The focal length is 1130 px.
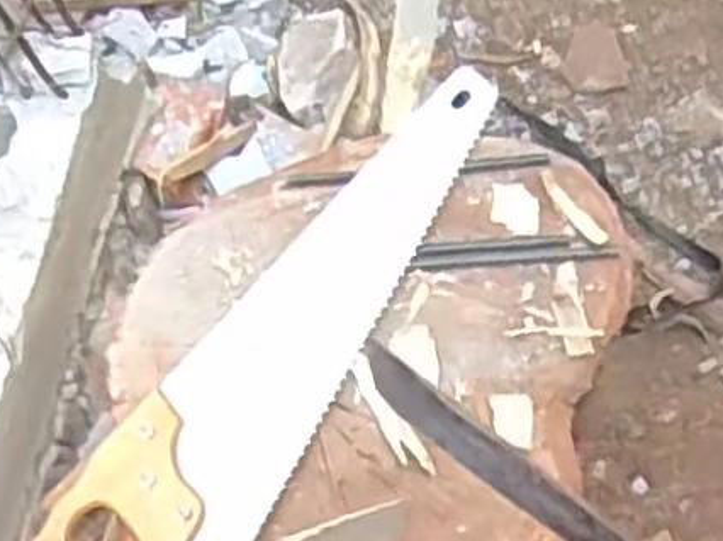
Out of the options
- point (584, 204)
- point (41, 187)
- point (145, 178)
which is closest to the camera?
point (584, 204)

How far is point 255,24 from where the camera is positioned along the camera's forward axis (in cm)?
160.7

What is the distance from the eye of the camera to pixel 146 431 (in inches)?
29.36

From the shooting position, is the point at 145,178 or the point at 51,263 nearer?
the point at 51,263

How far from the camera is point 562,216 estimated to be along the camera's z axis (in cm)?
81.2

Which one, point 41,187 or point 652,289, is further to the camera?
point 652,289

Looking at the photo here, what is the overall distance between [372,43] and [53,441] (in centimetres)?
62.8

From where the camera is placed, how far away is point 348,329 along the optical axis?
775mm

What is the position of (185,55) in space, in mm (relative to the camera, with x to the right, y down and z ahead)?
(-237, -291, 1537)

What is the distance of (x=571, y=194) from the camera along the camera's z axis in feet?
2.682

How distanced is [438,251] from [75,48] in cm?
56.5

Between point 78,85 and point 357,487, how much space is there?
2.040 feet

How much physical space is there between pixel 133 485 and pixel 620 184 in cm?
85.5

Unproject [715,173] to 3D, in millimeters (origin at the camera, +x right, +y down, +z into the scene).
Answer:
(431, -118, 1403)

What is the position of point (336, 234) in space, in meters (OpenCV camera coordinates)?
(-0.017, -0.025, 0.795)

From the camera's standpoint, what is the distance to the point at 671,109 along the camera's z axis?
1.423 m

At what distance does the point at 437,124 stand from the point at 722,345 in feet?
2.246

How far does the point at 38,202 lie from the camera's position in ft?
3.830

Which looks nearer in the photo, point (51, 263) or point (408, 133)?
point (408, 133)

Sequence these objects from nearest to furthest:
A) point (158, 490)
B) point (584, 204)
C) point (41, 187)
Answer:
1. point (158, 490)
2. point (584, 204)
3. point (41, 187)

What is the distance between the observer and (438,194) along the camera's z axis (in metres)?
0.811

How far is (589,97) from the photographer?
143.1cm

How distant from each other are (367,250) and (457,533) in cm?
20.4
